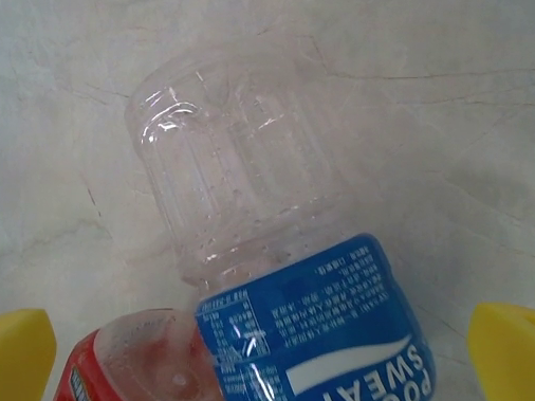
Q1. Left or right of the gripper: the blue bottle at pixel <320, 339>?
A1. right

